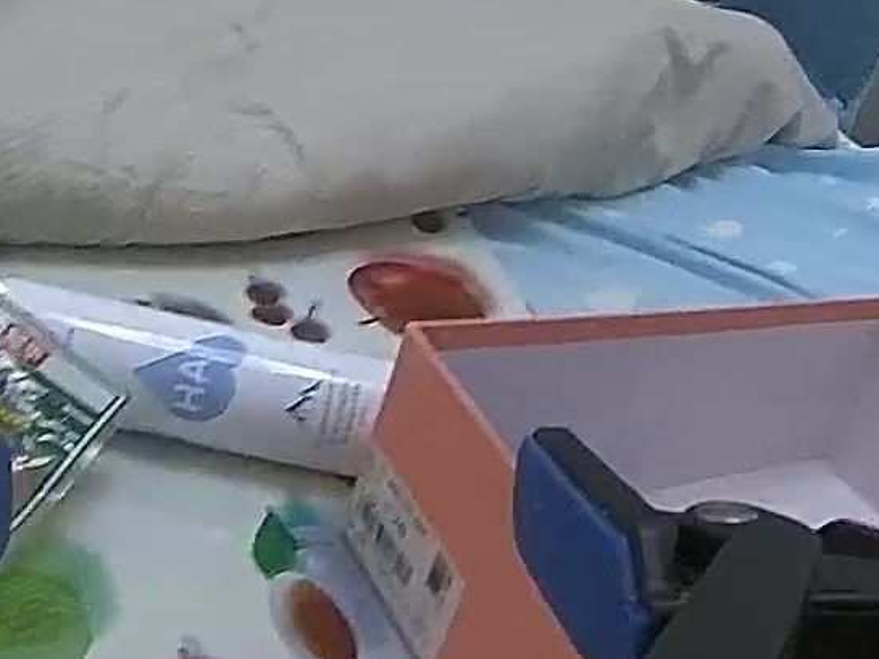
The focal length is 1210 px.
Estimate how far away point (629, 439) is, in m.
0.59
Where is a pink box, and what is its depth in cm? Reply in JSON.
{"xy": [818, 413], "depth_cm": 64.6}
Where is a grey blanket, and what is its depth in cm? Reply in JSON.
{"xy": [326, 57], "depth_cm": 82.7}
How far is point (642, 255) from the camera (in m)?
0.86
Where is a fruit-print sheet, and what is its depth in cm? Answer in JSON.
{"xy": [183, 624], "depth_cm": 47.1}
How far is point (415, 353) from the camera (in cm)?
48.8
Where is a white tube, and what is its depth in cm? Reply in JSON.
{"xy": [208, 384], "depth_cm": 54.8}
